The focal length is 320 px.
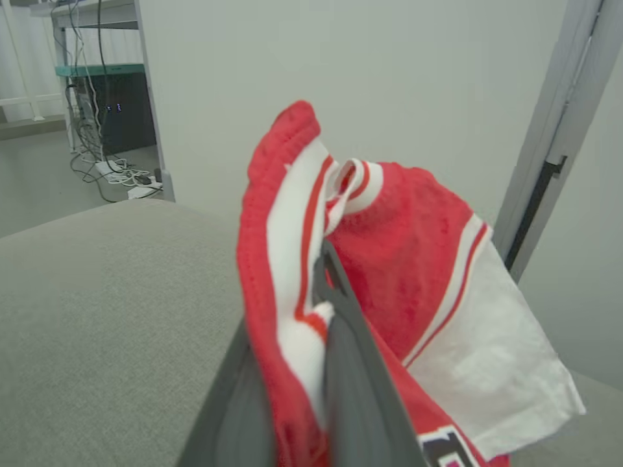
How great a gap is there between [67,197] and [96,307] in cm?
132.2

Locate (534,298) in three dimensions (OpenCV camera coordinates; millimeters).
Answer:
(367, 107, 519)

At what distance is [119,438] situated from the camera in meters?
0.209

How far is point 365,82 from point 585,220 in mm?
396

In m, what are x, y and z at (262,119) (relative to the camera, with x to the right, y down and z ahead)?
(-0.112, -0.259, 0.711)

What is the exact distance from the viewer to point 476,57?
0.442 meters

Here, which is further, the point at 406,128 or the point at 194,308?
the point at 406,128

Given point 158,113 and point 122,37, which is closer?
point 158,113

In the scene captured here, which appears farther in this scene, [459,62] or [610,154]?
[459,62]

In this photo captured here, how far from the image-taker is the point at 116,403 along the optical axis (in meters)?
0.230

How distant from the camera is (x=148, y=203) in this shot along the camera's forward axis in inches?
22.51

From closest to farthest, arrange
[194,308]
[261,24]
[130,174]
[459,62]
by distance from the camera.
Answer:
[194,308], [459,62], [261,24], [130,174]

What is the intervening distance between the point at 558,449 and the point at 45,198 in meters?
1.728

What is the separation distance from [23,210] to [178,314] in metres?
1.393

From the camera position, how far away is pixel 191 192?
3.267ft

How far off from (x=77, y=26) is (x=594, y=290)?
1794 millimetres

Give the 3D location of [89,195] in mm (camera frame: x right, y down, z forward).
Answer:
(-969, -167, 1350)

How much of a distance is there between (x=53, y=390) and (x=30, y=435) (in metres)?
0.035

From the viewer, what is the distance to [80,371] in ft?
0.821

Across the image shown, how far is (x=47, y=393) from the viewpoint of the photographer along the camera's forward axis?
23.3 centimetres

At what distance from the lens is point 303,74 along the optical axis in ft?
2.003

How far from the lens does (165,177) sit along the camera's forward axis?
1037mm

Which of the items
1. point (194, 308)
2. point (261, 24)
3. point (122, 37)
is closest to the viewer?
point (194, 308)
